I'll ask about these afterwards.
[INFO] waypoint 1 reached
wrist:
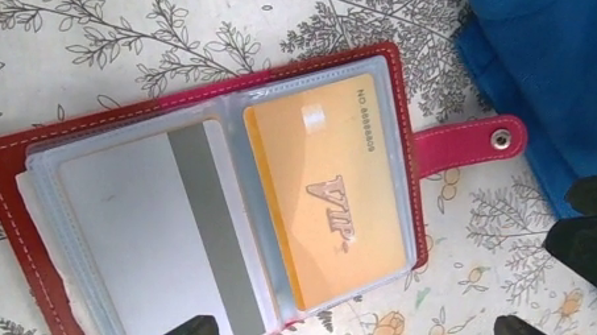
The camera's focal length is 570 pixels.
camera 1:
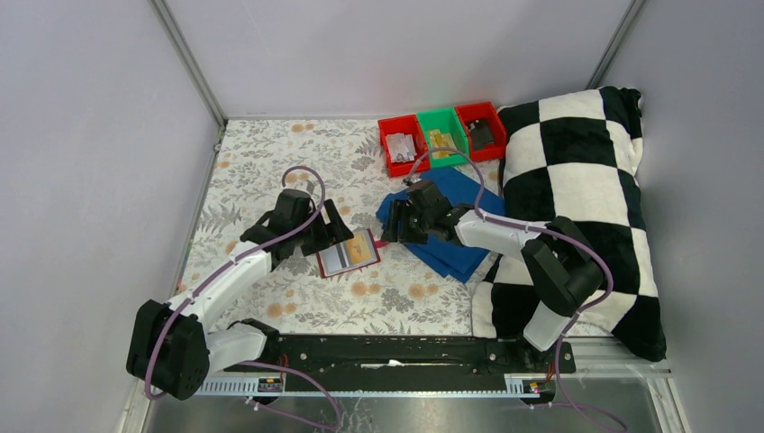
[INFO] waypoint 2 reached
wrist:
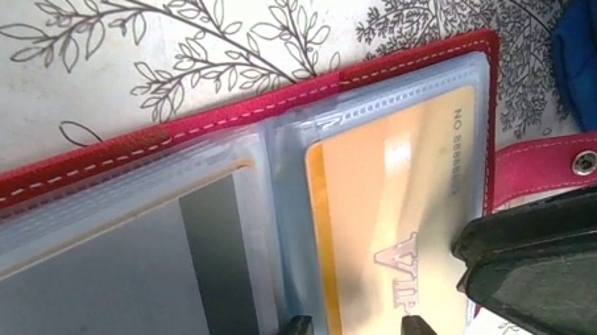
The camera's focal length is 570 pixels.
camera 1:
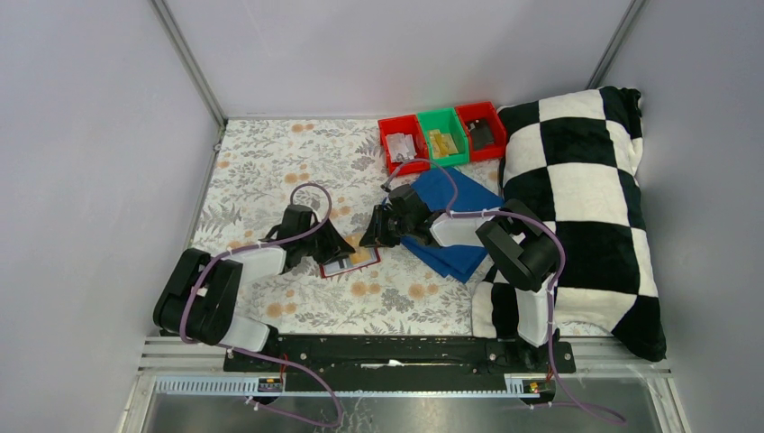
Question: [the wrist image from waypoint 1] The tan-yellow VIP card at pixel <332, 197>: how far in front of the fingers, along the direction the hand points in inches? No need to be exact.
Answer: 3

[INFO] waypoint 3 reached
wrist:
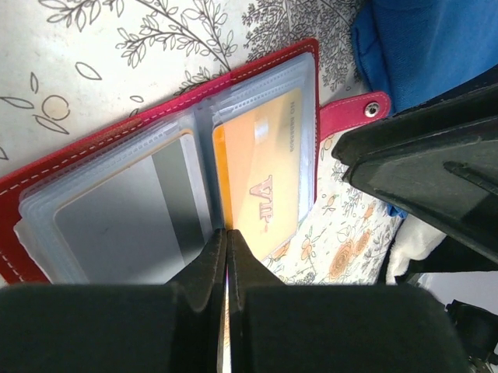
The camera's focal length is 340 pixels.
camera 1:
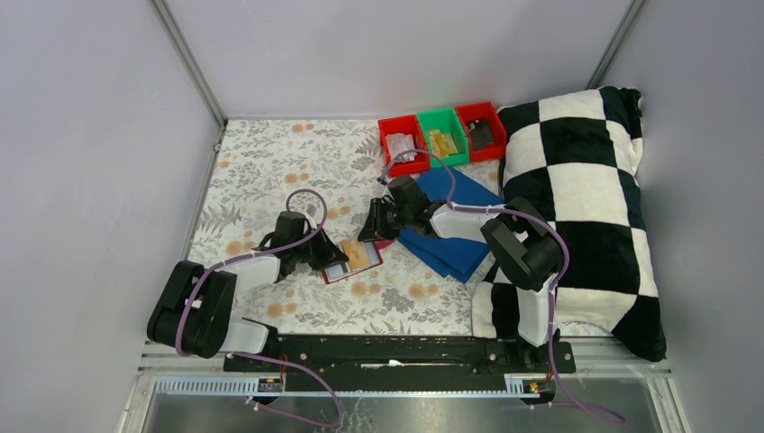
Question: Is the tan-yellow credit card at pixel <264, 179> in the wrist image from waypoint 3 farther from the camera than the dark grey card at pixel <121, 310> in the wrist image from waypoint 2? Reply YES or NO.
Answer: YES

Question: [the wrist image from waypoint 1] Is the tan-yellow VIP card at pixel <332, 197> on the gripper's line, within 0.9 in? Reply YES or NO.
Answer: NO

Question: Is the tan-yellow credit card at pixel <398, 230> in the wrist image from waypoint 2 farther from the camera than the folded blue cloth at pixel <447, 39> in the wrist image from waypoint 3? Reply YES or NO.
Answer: NO

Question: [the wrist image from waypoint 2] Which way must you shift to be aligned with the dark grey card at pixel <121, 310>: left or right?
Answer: left

